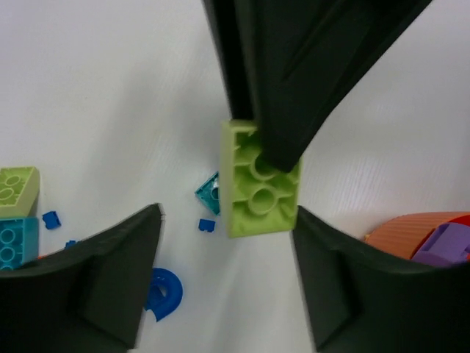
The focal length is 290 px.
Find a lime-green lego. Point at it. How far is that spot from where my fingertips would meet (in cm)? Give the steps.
Where the fingertips would meet: pixel (224, 212), depth ≈ 14.9 cm
Lime-green lego: pixel (258, 194), depth ≈ 12.0 cm
Forward = object depth − fingertip depth = 12.0 − 14.9 = -2.9 cm
Right of the fingertips ≈ 1.5 cm
Down from the fingertips ≈ -1.1 cm
Distance = √(forward² + right² + down²) = √((-2.9)² + 1.5² + (-1.1)²) = 3.4 cm
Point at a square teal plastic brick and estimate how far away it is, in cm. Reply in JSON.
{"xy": [18, 232], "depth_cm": 25.9}
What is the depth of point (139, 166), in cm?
29.4
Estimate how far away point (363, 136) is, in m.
0.32
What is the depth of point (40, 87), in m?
0.29
